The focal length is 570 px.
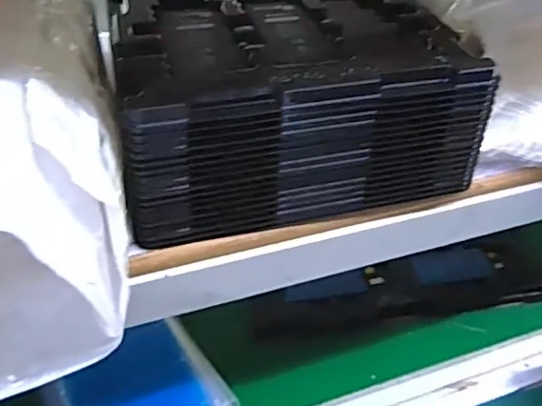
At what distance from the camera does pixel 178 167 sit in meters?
0.327

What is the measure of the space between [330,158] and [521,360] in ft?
1.180

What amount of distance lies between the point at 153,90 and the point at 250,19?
0.374 ft

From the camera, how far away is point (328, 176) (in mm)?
363

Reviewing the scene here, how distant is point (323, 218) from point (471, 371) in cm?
28.8

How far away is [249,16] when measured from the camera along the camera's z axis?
391 millimetres

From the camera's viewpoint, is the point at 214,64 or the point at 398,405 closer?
the point at 214,64

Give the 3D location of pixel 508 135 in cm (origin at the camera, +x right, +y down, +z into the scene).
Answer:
(17.5, -5.1, 41.5)

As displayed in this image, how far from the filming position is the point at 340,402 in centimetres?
55.9

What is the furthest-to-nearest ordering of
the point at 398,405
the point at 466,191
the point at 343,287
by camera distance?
the point at 343,287 > the point at 398,405 > the point at 466,191

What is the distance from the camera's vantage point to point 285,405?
0.557m

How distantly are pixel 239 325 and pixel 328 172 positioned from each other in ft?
0.939

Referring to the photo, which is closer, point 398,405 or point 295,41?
point 295,41

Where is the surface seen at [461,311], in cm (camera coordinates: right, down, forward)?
(20.1, 10.7, 63.4)

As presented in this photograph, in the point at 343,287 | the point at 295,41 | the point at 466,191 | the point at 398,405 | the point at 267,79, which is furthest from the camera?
the point at 343,287

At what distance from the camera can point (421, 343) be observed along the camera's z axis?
60.3cm

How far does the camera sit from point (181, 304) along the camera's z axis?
374 millimetres

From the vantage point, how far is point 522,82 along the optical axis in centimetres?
42.7

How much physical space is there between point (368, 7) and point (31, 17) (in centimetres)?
26.5

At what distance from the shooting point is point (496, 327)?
2.033 feet

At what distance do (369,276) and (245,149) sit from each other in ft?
1.154

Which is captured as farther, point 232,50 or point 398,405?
point 398,405

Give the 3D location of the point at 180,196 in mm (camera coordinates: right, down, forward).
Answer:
(-52, -6, 339)
